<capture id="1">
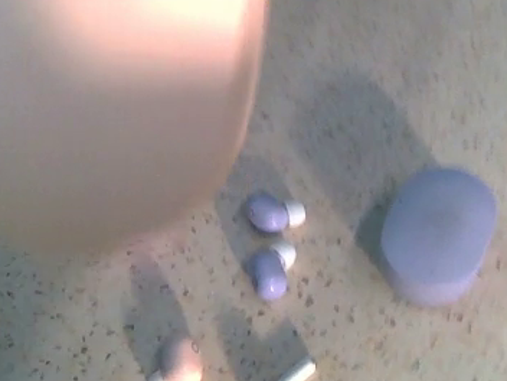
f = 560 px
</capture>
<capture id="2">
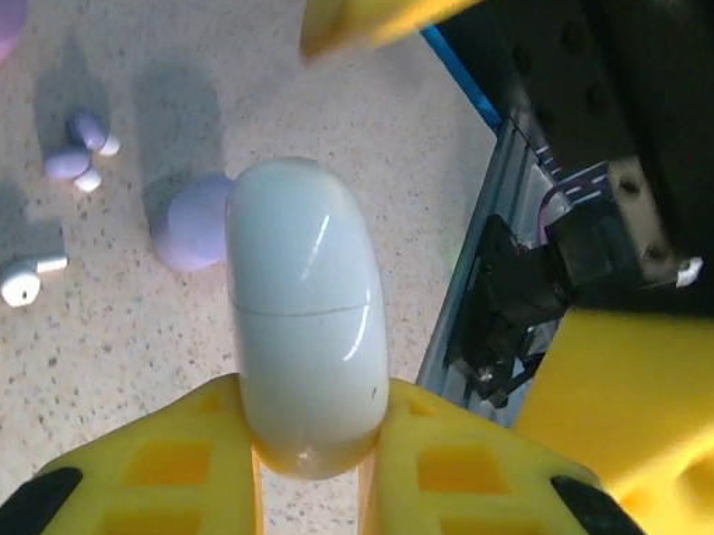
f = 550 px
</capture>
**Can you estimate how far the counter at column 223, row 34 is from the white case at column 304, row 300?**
0.357 m

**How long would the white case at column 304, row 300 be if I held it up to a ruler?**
0.042 m

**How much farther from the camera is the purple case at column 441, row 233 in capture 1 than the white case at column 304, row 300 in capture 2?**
0.156 m

